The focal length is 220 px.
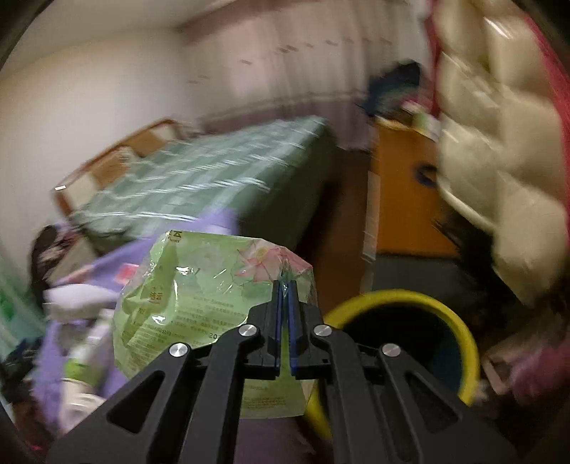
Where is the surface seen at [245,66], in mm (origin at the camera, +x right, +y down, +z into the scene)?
(-504, -2273, 2311)

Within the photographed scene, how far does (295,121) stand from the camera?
1.934m

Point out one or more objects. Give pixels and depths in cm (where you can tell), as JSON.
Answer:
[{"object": "green plastic wrapper", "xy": [200, 296], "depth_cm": 12.1}, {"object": "yellow-rimmed trash bin", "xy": [402, 342]}]

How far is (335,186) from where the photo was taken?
2018mm

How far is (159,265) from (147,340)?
5.2 centimetres

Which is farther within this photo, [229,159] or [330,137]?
[330,137]

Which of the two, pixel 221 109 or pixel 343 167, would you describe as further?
pixel 221 109

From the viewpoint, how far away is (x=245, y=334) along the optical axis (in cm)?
8.0

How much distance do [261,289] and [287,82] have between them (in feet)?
9.694

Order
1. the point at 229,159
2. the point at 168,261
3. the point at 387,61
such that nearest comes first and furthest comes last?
the point at 168,261, the point at 229,159, the point at 387,61

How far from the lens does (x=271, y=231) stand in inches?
37.96

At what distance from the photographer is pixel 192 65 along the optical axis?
95.48 inches

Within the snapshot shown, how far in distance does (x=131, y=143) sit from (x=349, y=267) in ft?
8.614

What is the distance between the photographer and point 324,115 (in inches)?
95.23

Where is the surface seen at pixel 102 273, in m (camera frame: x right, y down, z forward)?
(-0.434, 0.095, 0.388)

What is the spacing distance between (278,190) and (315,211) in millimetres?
809

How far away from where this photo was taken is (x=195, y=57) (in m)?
2.332

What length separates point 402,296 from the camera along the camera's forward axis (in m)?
0.271
